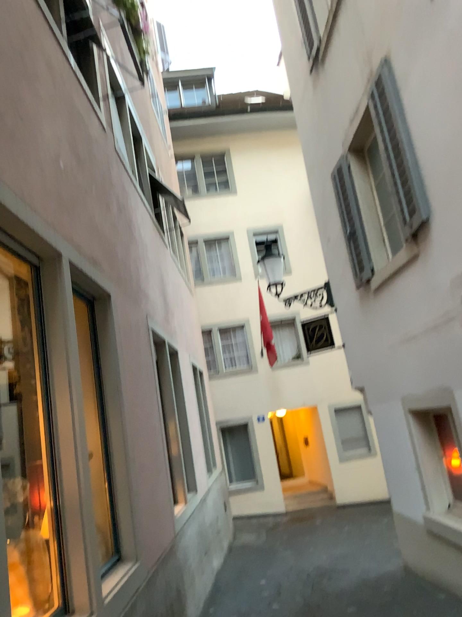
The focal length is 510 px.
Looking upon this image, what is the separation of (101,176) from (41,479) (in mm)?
2743

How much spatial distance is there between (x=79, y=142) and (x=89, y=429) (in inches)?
87.4

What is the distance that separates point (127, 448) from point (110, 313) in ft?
3.54

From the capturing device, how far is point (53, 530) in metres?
2.88

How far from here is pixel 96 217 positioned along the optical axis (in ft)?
13.7

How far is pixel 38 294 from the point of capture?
10.1ft

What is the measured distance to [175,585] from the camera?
4.46 meters

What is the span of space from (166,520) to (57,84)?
371cm

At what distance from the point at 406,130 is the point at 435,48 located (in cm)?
69

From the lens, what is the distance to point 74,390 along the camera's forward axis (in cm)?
300

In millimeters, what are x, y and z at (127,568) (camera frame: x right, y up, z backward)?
(-661, -1722, -3314)

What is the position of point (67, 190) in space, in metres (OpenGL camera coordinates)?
(-1.11, 0.76, -3.50)

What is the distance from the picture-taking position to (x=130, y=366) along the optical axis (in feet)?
14.2

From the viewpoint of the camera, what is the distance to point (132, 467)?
3.91 metres

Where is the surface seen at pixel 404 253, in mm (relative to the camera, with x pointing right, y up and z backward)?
(1592, 445, -4684)

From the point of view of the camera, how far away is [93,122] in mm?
4781

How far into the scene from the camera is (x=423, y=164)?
4.12 meters
